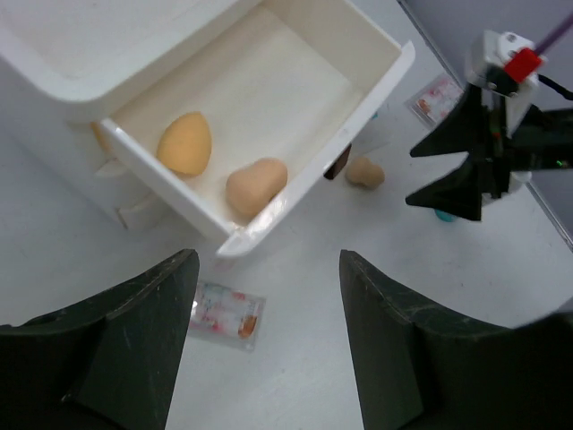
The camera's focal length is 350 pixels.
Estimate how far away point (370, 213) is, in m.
0.51
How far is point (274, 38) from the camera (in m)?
0.36
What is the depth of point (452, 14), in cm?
66.3
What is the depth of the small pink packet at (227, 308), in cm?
39.5
